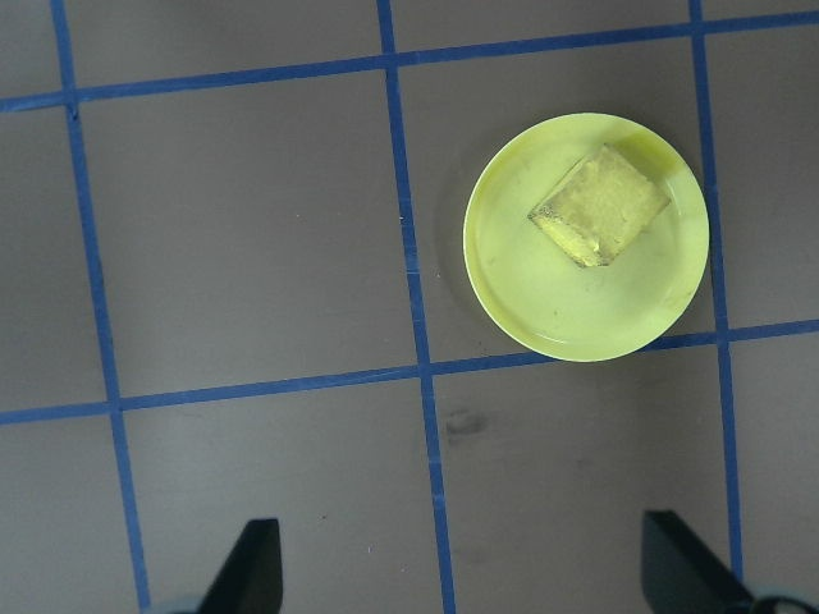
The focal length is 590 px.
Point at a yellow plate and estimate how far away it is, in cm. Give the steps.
Position in the image: (570, 312)
Edge pixels: (586, 114), (586, 360)
Size in pixels = 360 - 114 = 246 px
Real size ~ 18.4 cm
Distance = focal length * real size / size in pixels = 590 * 18.4 / 246 = 44.1 cm
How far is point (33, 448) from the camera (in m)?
0.463
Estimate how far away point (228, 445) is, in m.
0.466
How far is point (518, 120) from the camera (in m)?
0.452
